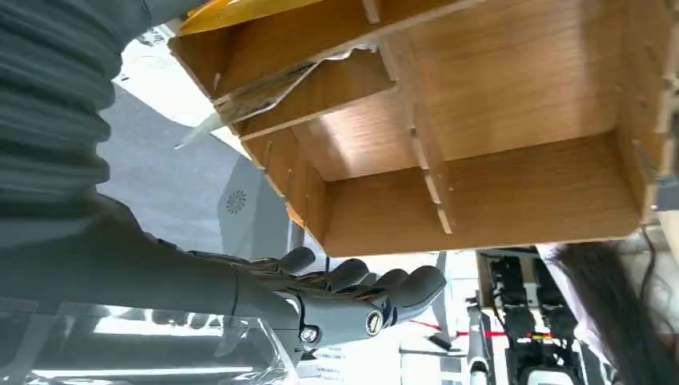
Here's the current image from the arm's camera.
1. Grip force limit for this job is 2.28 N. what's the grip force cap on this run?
The grip force cap is 2.28 N.
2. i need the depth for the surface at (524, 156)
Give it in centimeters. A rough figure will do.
22
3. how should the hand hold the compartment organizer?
Support it by the sturdy outer walls and avoid pulling on the thin dividers.
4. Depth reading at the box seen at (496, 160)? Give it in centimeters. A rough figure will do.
22
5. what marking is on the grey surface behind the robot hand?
round cluster of dark dots
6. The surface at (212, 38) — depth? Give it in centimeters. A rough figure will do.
19
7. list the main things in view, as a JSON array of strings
["wooden compartment box", "dark robot hand", "ribbed dark sleeve", "clear plastic", "person's long dark hair", "black machinery in background"]
